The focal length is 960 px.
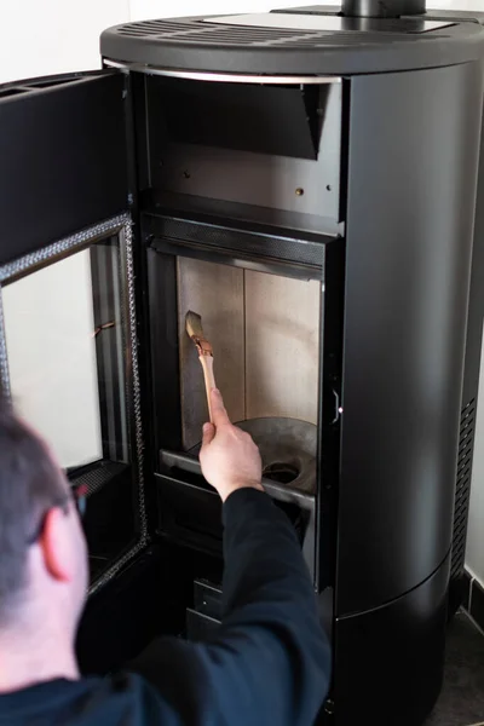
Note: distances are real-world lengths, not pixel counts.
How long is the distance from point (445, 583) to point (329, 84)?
80 cm

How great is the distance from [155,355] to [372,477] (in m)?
0.35

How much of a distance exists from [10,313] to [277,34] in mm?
474

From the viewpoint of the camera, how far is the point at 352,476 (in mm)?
1235

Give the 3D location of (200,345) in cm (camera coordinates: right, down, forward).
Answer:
(-6, -2, 134)

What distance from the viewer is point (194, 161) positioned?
1231mm

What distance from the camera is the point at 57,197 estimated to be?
110cm

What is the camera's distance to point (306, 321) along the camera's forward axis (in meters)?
1.39

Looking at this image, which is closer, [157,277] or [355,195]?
[355,195]

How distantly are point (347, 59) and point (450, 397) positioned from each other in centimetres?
50

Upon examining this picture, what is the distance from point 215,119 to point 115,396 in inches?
17.0

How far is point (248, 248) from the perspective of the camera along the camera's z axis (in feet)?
3.94

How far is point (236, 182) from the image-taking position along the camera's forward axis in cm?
121

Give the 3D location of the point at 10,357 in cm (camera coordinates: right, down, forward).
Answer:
(-27, -1, 114)

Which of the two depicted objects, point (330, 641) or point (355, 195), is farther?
point (330, 641)

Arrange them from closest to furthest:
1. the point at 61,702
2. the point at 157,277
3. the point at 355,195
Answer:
the point at 61,702 < the point at 355,195 < the point at 157,277

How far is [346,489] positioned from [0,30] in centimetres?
94

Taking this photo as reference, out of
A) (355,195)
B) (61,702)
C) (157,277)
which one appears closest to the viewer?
(61,702)

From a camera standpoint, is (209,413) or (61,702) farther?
(209,413)

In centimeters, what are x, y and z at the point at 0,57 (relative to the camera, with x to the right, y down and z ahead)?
(-40, -51, 159)

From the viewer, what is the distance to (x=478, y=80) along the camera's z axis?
3.85 ft

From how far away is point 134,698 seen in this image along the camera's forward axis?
0.77m

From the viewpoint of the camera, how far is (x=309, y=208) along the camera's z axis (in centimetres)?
115
